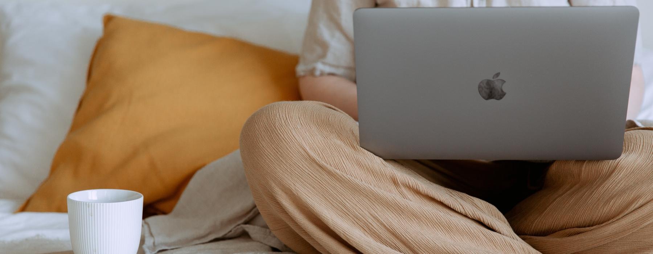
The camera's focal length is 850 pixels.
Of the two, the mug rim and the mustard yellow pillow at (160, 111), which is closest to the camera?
mug rim
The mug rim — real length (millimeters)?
82
